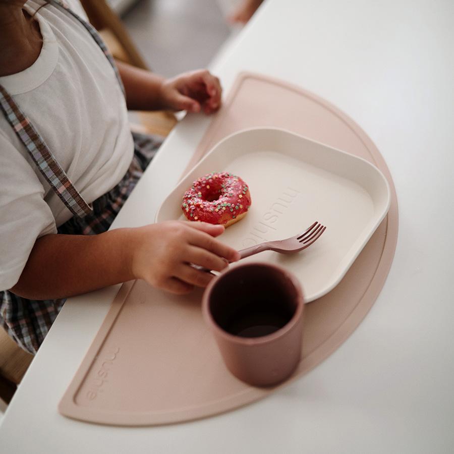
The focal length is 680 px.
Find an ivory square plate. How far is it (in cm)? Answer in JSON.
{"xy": [297, 201], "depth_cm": 70.9}
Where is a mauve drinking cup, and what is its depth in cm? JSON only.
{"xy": [257, 321], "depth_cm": 58.4}
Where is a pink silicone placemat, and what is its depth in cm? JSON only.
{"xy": [174, 330], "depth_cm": 62.6}
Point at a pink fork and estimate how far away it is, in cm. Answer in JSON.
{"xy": [288, 242], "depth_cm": 65.2}
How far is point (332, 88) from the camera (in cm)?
81.6
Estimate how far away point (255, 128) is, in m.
0.760
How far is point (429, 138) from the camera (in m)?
0.745
